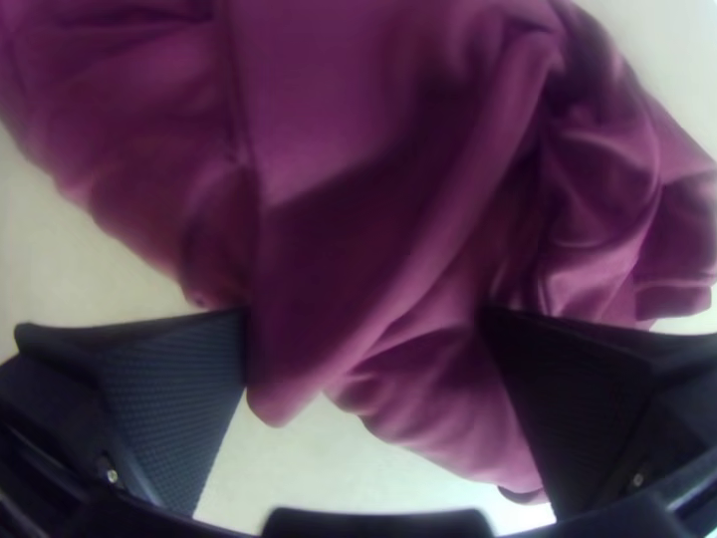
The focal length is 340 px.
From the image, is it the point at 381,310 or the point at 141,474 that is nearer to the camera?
the point at 141,474

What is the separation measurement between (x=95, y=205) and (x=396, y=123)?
10.6 cm

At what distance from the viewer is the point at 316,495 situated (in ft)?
0.46

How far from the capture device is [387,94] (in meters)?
0.08

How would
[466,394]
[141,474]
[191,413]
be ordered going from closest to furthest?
[141,474]
[191,413]
[466,394]

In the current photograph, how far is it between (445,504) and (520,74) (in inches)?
7.30

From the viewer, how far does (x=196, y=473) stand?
68mm

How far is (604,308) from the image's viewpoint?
0.282ft

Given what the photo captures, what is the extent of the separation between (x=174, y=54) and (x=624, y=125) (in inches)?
5.38

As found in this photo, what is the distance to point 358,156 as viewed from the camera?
77 mm

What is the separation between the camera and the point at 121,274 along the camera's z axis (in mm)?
126

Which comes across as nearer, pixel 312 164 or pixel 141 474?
pixel 141 474

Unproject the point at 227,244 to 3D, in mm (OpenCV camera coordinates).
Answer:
(-38, -6, 94)

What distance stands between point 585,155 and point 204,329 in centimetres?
10.1

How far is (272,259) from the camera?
8.8 cm

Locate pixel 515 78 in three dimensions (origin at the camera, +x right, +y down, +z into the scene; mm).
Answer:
(38, -45, 67)

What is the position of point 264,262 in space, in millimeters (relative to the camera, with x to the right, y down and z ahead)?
(-25, -1, 88)

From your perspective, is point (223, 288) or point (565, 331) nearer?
point (565, 331)

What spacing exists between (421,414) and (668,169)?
127 mm

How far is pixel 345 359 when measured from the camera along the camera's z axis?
8.0 cm

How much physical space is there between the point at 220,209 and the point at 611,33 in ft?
0.62

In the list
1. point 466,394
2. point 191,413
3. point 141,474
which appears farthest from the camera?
point 466,394

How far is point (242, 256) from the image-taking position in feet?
0.31
